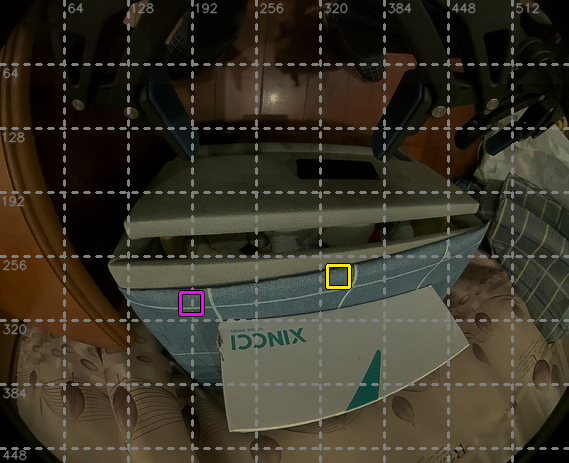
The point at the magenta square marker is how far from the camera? 20.2 cm
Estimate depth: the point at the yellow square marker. 20.8 cm
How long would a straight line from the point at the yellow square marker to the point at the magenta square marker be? 15.2 cm
